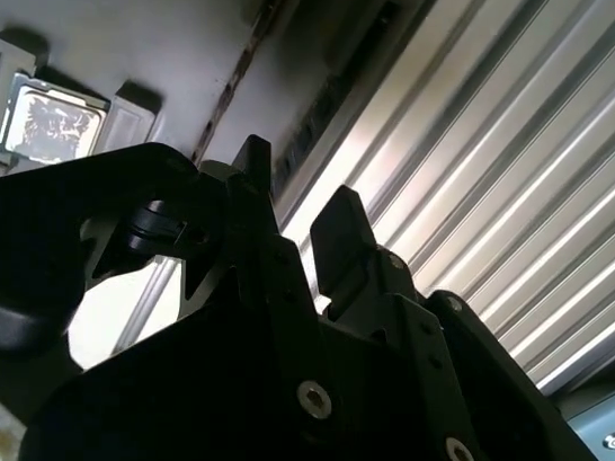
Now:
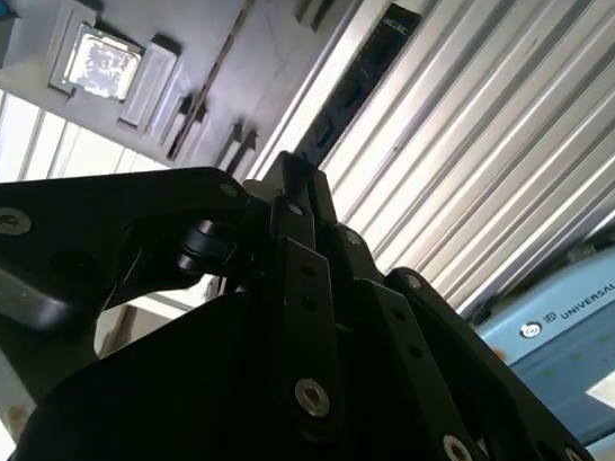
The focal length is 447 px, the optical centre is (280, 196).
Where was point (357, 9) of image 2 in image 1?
[409, 40]
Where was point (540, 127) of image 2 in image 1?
out of view
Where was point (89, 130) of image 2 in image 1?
hidden
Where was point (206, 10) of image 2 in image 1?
[195, 49]
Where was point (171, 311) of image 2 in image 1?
hidden
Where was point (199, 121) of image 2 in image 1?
hidden
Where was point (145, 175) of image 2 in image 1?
on the gripper
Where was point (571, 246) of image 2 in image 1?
out of view
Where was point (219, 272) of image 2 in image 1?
on the gripper
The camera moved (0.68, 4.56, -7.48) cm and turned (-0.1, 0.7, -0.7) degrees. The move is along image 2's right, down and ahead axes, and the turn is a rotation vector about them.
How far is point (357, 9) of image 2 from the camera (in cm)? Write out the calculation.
Match in image 1: (409, 40)
Lens distortion: small
Corrected for the turn = (409, 40) rotated by (0.1, -0.7, 0.7) degrees = (405, 41)
Shift in x = 405 − 357 = 48 px
Pixels from centre = 405 − 280 = 125 px
Depth = (focal length × move right − pixels from centre × move ahead) ÷ shift = (447 × 0.68 − 125 × (-7.48)) ÷ 48 = (303.96 − (-935)) ÷ 48 = 1238.96 ÷ 48 = 25.8 cm
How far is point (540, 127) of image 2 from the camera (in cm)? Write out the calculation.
Match in image 1: out of view, so can't triangulate
Depth ≈ 30.0 cm
